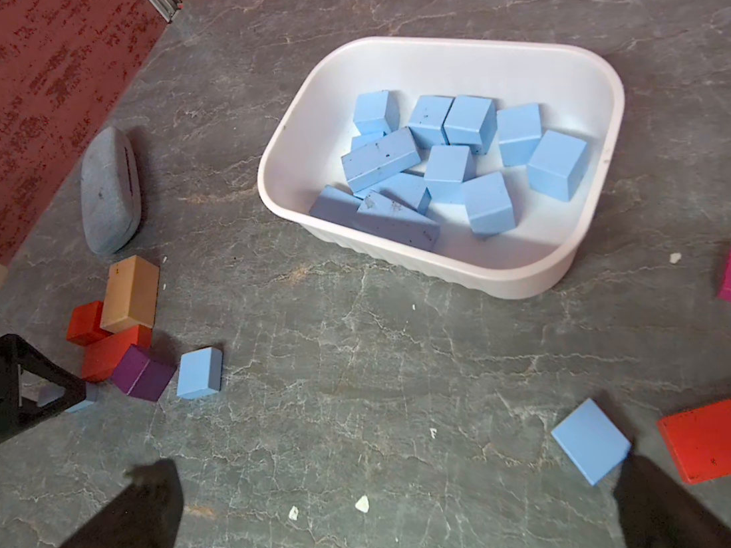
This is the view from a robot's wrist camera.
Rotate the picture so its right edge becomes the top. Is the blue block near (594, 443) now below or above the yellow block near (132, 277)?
Above.
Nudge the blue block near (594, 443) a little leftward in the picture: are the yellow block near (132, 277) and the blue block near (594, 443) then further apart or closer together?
Closer together.
